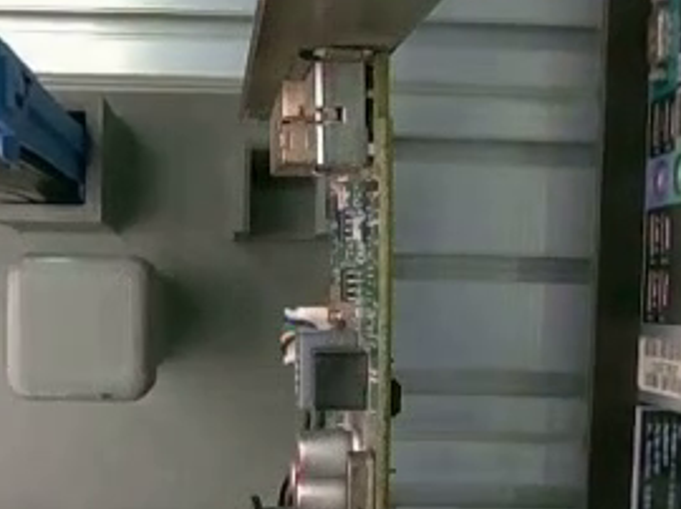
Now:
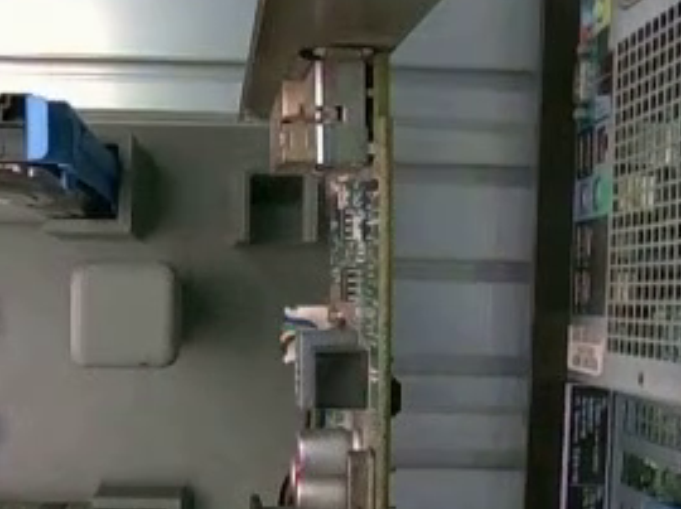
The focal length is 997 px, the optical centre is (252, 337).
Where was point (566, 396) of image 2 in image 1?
[635, 423]
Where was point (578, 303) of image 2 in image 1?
[654, 309]
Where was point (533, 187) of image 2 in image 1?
[596, 167]
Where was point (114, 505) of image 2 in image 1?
out of view
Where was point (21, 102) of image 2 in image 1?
out of view
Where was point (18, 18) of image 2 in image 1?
out of view
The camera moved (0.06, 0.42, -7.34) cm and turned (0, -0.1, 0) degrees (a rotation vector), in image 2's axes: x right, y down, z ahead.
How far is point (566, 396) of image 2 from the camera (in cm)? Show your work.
Match in image 1: (635, 423)
Lens distortion: small
Without the rotation = (635, 423) rotated by (0, 0.1, 0) degrees = (637, 423)
Disparity in x = 637 - 566 = 71 px
Pixels from centre = 637 - 252 = 385 px
Depth = (focal length × move right - pixels from centre × move ahead) / disparity = (997 × 0.06 - 385 × (-7.34)) / 71 = (59.82 - (-2825.9)) / 71 = 2885.72 / 71 = 40.6 cm
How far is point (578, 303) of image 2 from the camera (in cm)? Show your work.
Match in image 1: (654, 309)
Lens distortion: small
Without the rotation = (654, 309) rotated by (0, 0.1, 0) degrees = (656, 309)
Disparity in x = 656 - 578 = 78 px
Pixels from centre = 656 - 252 = 404 px
Depth = (focal length × move right - pixels from centre × move ahead) / disparity = (997 × 0.06 - 404 × (-7.34)) / 78 = (59.82 - (-2965.36)) / 78 = 3025.18 / 78 = 38.8 cm
